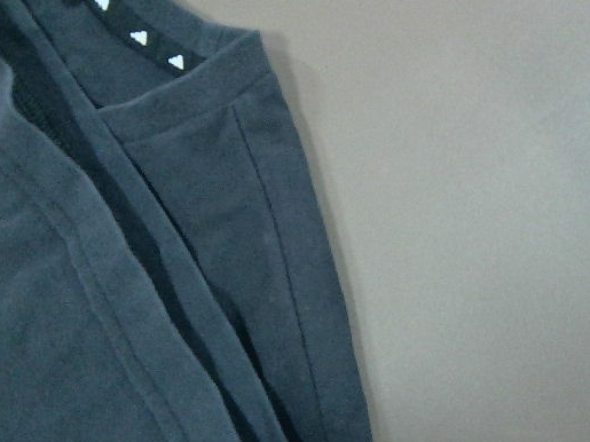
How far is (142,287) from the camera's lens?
0.162m

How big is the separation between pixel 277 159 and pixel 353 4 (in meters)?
0.071

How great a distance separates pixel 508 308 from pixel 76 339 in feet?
0.431

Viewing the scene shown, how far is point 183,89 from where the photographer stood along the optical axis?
175mm

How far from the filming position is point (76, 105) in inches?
7.16

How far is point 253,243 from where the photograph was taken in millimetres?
167

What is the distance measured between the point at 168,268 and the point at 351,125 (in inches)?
3.06

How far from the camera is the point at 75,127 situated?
0.180m

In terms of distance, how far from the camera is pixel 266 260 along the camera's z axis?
6.49 inches

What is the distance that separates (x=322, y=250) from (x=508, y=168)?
6.5cm

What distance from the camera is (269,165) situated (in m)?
0.171

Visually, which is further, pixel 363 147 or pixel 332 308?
pixel 363 147

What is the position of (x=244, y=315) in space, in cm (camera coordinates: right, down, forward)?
(-1.5, 2.9, 16.1)

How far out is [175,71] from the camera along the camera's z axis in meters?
0.181

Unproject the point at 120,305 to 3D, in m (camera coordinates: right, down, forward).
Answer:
(-0.054, 0.026, 0.163)

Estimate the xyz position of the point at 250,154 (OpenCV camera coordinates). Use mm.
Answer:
(-14, -22, 172)

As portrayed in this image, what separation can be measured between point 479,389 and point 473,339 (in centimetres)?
1.4

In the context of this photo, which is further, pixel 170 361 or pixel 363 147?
pixel 363 147

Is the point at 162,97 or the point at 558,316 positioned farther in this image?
the point at 162,97

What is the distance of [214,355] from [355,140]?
0.085 m

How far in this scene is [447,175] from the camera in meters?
0.171
